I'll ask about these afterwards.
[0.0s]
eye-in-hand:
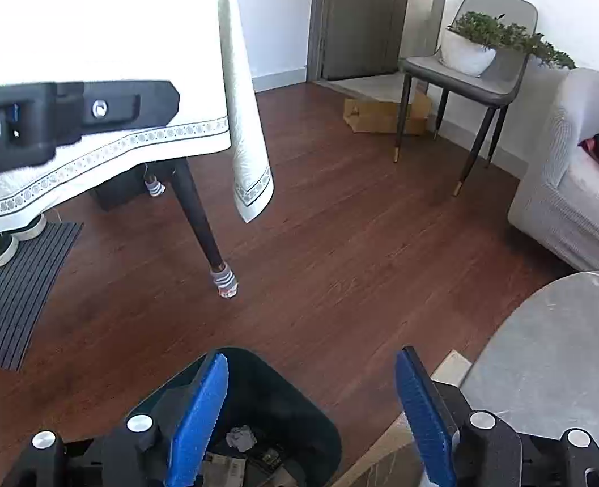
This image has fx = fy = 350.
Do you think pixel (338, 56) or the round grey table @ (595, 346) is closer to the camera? the round grey table @ (595, 346)
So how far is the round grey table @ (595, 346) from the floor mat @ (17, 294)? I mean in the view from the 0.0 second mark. 48.5 inches
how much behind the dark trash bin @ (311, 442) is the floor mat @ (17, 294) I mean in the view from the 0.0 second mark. 13.6 inches
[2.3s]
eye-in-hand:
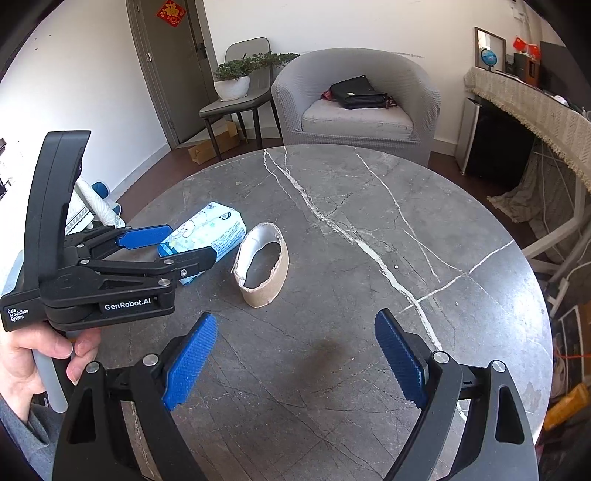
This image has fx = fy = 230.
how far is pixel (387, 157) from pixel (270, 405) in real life 11.4 inches
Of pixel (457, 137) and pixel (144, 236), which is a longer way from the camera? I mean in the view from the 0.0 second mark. pixel (457, 137)
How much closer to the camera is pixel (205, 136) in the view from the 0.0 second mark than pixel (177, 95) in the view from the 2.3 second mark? 50.1 inches
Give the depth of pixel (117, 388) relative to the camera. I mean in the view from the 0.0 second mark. 25.0 inches
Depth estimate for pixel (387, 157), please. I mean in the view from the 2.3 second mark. 10.2 inches
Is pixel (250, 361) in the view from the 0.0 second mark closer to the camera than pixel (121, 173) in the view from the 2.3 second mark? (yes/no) yes
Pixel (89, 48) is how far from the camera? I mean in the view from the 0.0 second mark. 12.2 inches
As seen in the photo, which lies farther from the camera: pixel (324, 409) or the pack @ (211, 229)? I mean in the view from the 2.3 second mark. the pack @ (211, 229)
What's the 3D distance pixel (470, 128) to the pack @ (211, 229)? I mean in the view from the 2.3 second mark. 57.1 inches
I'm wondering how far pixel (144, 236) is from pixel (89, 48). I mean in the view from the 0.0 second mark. 29.3 inches
